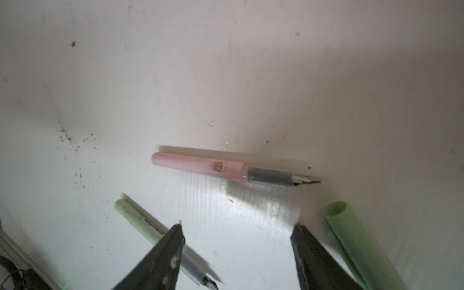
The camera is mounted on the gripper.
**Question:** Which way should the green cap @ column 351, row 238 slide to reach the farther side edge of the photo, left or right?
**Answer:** Left

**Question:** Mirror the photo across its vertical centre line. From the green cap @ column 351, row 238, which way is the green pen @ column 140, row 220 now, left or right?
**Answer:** Right

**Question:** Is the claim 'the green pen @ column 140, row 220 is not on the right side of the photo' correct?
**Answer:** Yes

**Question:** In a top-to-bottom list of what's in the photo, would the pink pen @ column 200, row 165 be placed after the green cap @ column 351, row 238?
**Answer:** No

